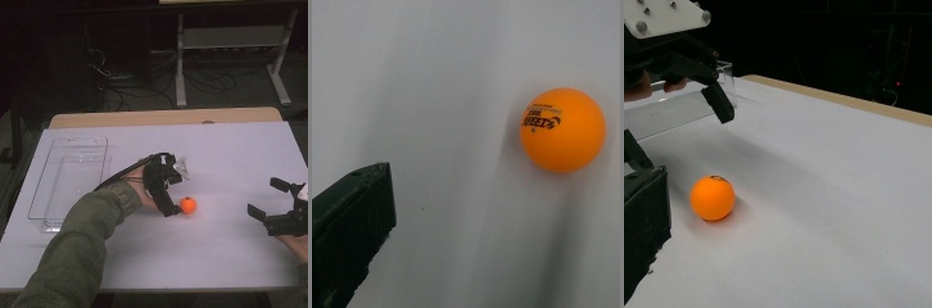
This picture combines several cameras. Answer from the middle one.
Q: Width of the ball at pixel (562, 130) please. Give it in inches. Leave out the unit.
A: 1.5
